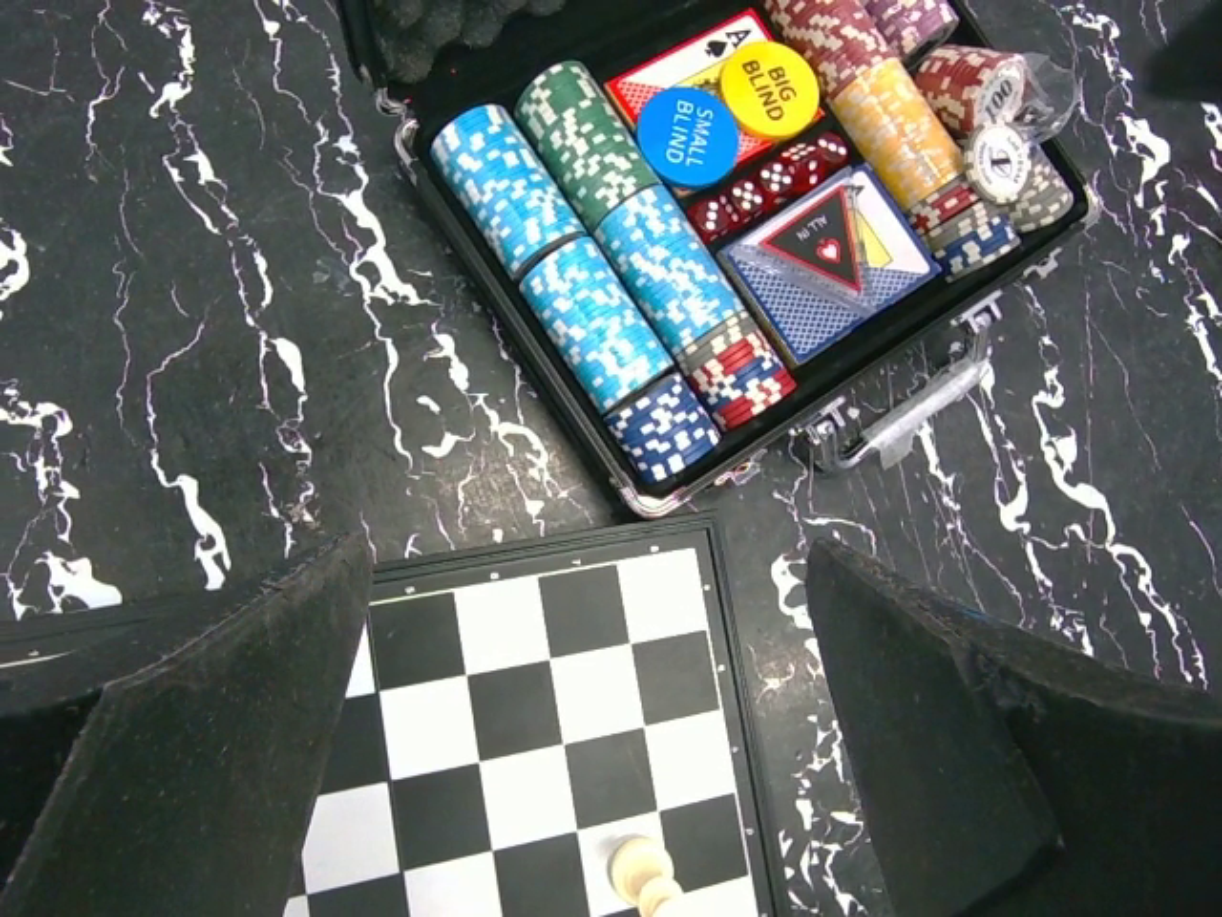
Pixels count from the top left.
Judging by the image, how wide do you think the blue chip is? Answer in a sentence.
Answer:
The blue chip measures 49 mm across.
I'd like to know the distance between the case seen at (608, 37) and the blue chip seen at (684, 128). Answer in a sentence.
Answer:
The vector from the case seen at (608, 37) to the blue chip seen at (684, 128) has a length of 54 mm.
